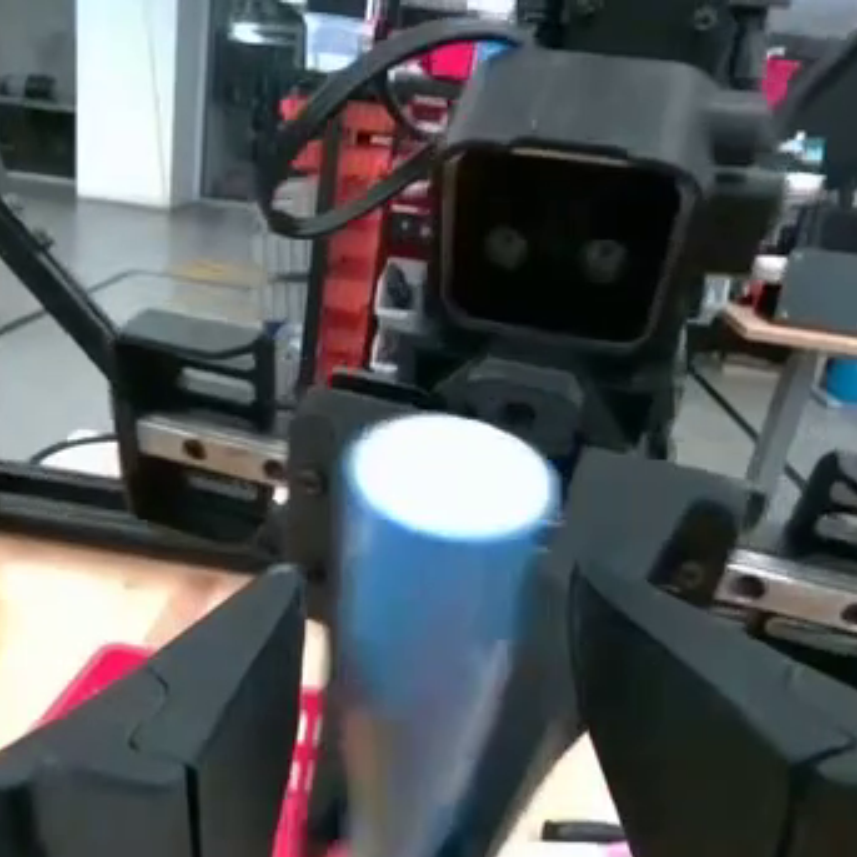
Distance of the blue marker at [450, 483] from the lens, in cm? 8.1
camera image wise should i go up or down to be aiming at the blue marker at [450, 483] up
